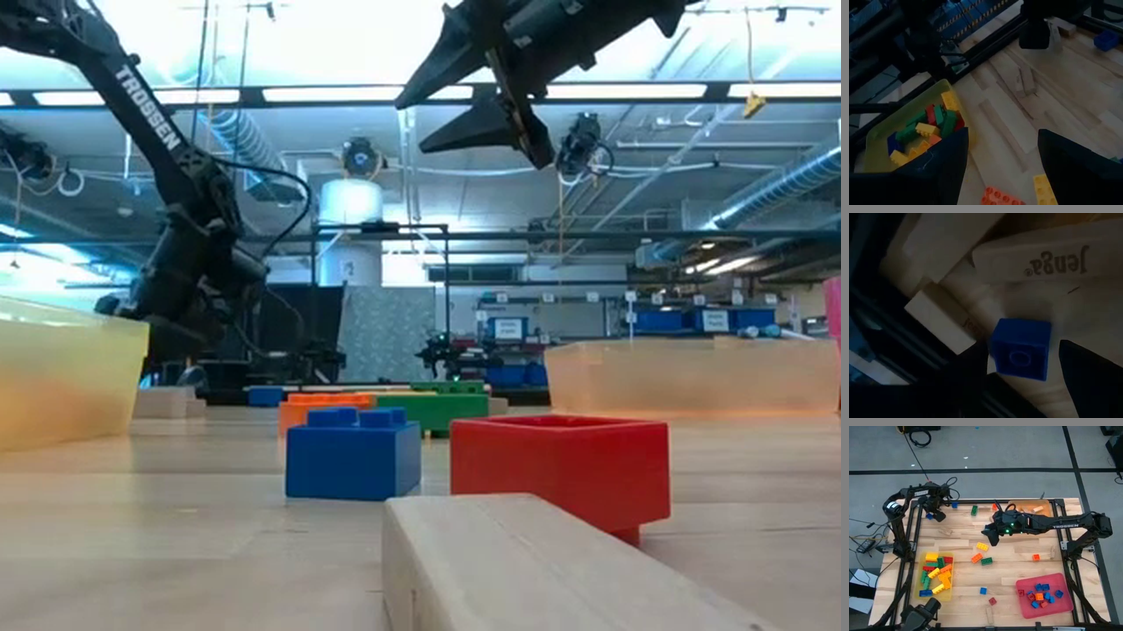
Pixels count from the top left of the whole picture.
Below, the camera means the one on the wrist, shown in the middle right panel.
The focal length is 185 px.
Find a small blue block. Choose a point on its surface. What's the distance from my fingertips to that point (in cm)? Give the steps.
Where the fingertips would meet: at (1026, 349), depth ≈ 11.0 cm
Small blue block: at (1021, 348), depth ≈ 10.5 cm
Forward = object depth - fingertip depth = 10.5 - 11.0 = -0.5 cm
Right of the fingertips ≈ -0.4 cm
Down from the fingertips ≈ -0.1 cm
Distance = √(forward² + right² + down²) = √((-0.5)² + (-0.4)² + (-0.1)²) = 0.6 cm
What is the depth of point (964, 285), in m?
0.113
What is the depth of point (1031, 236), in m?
0.073
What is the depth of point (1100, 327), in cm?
10.6
